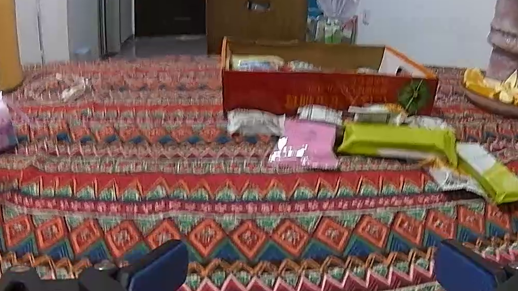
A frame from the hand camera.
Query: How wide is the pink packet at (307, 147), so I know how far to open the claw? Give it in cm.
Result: 6.4 centimeters
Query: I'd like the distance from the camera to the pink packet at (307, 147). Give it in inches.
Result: 17.3 inches
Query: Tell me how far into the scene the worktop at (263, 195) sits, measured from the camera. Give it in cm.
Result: 37.5 centimeters
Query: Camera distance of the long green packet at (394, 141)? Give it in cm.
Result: 45.2 centimeters
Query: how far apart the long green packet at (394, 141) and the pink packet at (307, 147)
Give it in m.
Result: 0.102 meters
